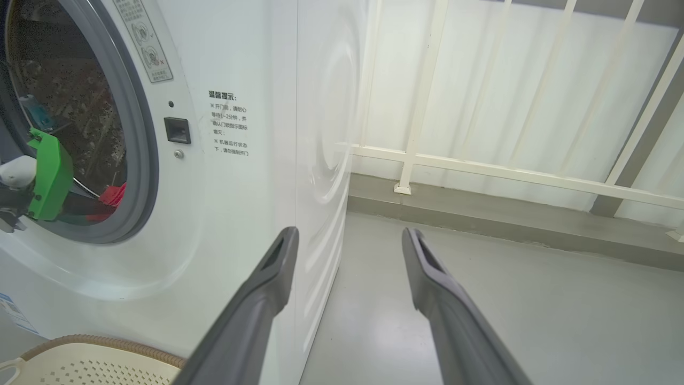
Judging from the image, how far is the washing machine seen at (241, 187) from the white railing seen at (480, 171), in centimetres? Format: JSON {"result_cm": 105.2}
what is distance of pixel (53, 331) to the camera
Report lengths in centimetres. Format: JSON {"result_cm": 43.9}
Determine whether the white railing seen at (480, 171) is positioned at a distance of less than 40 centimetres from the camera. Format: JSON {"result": false}
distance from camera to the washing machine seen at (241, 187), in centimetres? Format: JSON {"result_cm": 21.8}
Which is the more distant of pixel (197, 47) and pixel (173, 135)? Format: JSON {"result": "pixel (173, 135)"}
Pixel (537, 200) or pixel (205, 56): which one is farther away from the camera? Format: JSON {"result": "pixel (537, 200)"}
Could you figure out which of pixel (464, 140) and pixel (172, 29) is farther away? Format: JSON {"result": "pixel (464, 140)"}
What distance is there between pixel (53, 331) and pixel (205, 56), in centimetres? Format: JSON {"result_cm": 60.7}
